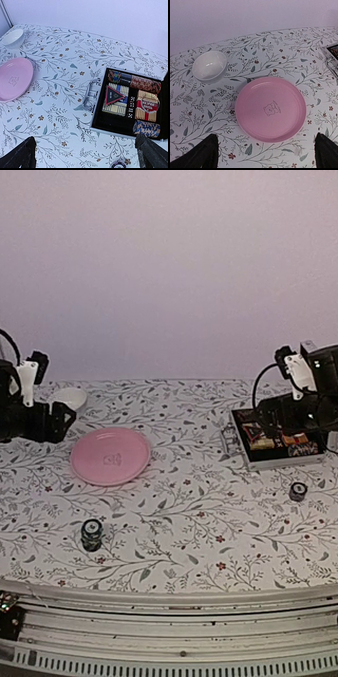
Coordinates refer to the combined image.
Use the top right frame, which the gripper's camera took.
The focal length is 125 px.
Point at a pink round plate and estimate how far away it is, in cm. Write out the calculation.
Location: (271, 108)
Edge pixels: (235, 109), (306, 109)
Span in the image = 306 - 235 = 71 px
Actual span: about 19.6 cm
Depth = focal length * actual span / span in the image = 125 * 19.6 / 71 = 34.5 cm
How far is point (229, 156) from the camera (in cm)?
27.1
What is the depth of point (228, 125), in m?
0.318
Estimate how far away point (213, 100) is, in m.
0.358
